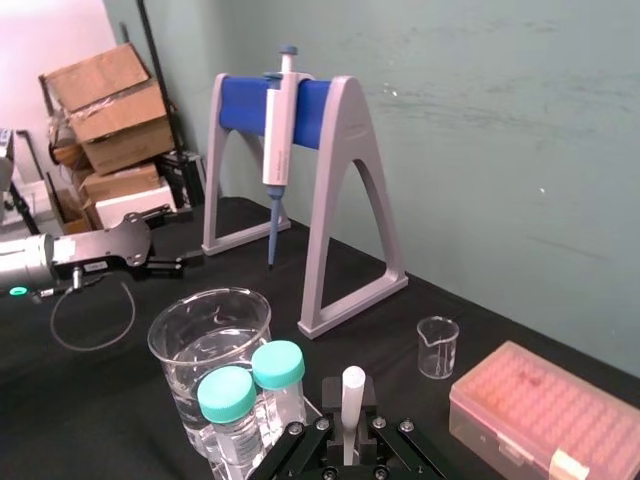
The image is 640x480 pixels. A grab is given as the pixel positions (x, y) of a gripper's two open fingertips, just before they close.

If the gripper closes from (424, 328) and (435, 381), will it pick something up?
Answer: Yes

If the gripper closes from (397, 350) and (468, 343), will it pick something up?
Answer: Yes

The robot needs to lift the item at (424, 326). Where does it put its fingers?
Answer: [[405, 348], [467, 356]]

